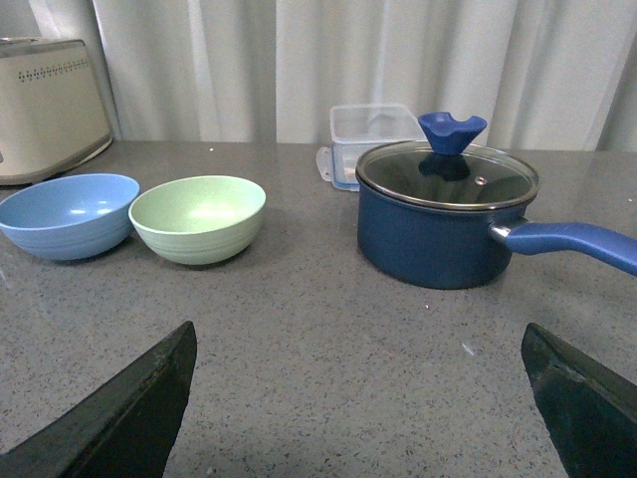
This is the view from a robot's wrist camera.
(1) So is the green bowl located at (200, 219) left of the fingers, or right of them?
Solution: Left
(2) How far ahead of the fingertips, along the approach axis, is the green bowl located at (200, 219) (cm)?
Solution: 32.5 centimeters
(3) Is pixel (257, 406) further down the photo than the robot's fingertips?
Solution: Yes
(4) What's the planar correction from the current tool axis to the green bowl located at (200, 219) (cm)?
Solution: 14.3 centimeters left, 13.1 centimeters down
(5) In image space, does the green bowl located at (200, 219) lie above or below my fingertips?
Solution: Above
